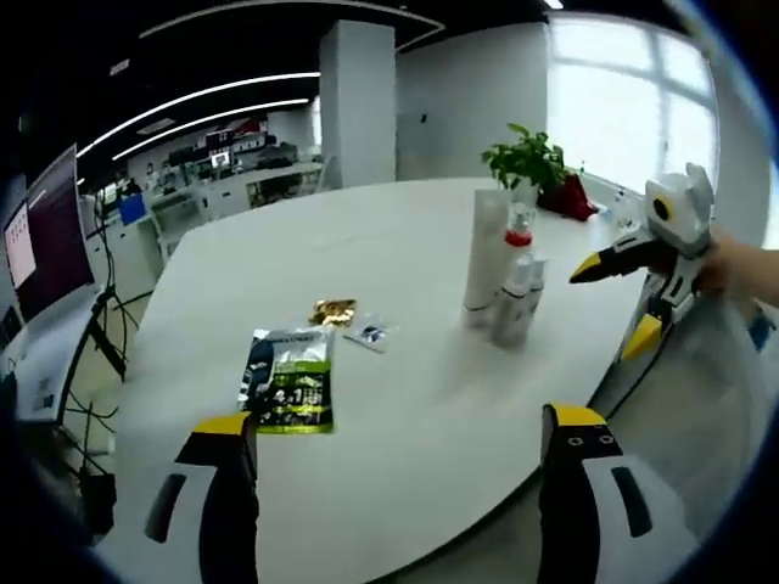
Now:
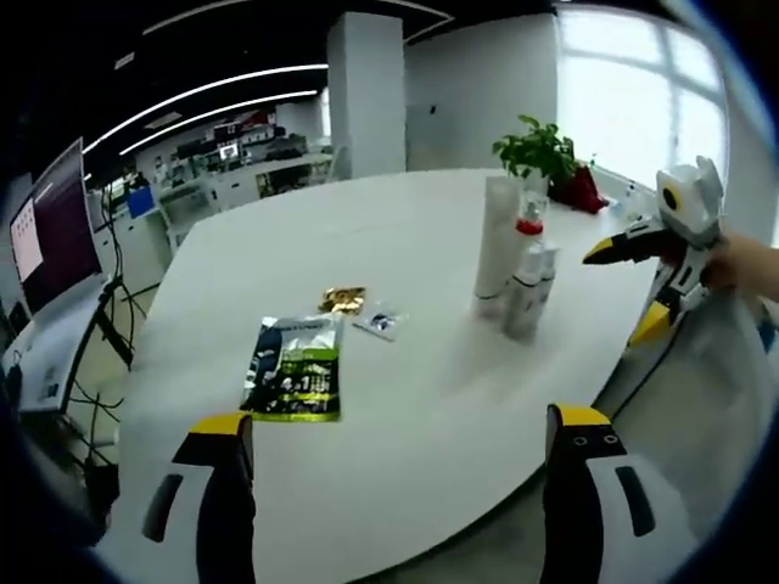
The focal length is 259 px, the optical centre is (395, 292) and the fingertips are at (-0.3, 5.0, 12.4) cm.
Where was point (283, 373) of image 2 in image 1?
[276, 386]
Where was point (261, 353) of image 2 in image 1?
[253, 365]
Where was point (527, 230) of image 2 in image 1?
[516, 242]
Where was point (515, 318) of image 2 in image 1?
[504, 328]
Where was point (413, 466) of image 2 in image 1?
[406, 475]
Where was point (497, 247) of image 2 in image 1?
[485, 259]
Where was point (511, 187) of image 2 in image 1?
[500, 201]
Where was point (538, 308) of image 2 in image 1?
[527, 318]
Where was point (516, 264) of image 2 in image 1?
[505, 276]
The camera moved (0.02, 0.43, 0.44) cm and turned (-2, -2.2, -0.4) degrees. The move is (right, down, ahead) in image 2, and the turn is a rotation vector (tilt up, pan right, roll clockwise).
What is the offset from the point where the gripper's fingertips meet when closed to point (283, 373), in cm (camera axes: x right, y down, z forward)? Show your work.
Same point in image 1: (276, 386)
Lens distortion: too large to triangulate
Depth: about 26.8 cm
Right of the camera: about -12.9 cm
Down from the camera: about 9.4 cm
From the fingertips = (right, down, depth) - fingertips = (-12.9, 9.4, 26.8) - (-0.3, 5.0, 12.4) = (-12.6, 4.4, 14.4) cm
Between the fingers? no
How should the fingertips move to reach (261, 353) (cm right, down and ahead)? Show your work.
Same point in image 1: (253, 365)
Lens distortion: too large to triangulate
Depth: about 29.2 cm
Right of the camera: about -17.1 cm
Down from the camera: about 7.8 cm
From the fingertips = (right, down, depth) - fingertips = (-17.1, 7.8, 29.2) - (-0.3, 5.0, 12.4) = (-16.8, 2.8, 16.8) cm
Between the fingers? no
